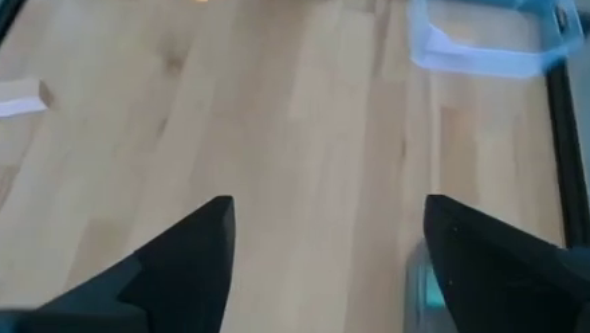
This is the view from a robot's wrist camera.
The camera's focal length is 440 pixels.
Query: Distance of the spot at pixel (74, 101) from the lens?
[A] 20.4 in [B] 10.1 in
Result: A
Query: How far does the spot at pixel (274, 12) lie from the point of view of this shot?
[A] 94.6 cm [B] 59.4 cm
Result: B
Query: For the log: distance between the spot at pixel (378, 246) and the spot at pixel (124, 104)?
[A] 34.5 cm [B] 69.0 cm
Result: A
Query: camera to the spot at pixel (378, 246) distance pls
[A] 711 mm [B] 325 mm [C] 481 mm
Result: C
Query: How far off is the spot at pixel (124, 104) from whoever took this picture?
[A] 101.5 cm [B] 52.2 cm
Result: B
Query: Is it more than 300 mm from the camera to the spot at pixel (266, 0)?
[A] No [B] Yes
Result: B
